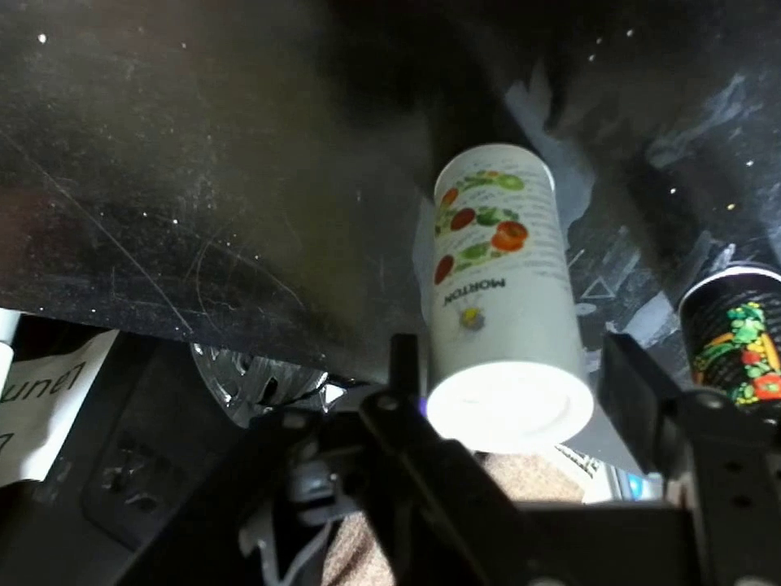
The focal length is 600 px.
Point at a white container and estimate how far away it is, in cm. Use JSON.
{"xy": [507, 325], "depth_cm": 14.8}
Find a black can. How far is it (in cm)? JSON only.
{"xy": [755, 342], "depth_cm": 19.7}
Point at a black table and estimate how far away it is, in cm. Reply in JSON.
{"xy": [149, 179], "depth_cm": 20.6}
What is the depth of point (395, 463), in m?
0.102
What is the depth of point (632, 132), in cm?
18.5
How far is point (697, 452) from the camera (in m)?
0.100
